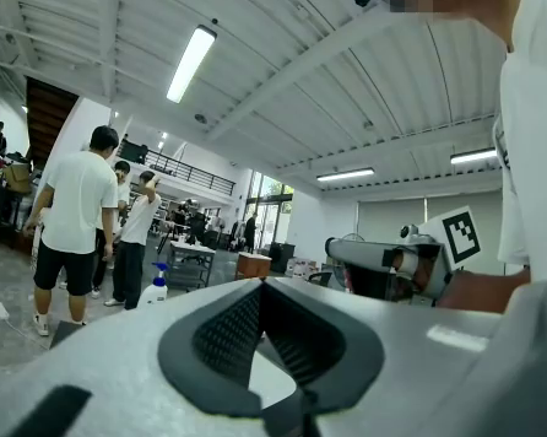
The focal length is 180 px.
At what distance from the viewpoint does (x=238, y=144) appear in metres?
3.562

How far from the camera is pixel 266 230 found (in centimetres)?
550.1

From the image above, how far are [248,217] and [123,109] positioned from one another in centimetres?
416.2

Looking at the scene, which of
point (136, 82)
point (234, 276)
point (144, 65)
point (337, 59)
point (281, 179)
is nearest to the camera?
point (337, 59)

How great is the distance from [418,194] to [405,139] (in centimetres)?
193.3

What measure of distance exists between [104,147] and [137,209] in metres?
0.801

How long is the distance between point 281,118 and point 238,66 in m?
1.045

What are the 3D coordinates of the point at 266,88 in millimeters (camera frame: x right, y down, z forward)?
(-57, -1462, 1785)

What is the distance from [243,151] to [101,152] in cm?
302.0

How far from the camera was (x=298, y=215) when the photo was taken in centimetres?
562.5

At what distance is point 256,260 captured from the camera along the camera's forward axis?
3689 millimetres

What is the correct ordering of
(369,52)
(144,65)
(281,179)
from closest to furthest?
1. (369,52)
2. (144,65)
3. (281,179)

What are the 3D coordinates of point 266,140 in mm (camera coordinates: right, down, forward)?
(-113, -1454, 3250)

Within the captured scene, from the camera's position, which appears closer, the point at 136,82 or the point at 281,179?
the point at 136,82

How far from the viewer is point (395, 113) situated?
194.8cm

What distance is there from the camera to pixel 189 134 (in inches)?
118.24

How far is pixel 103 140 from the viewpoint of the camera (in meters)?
0.978

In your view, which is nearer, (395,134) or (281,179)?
(395,134)

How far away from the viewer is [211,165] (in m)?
5.325

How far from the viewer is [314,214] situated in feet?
17.612

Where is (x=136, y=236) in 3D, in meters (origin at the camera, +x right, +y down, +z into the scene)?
(-1.428, 0.229, 1.672)

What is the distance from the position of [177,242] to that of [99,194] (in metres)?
2.033

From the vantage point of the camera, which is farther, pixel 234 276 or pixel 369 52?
pixel 234 276
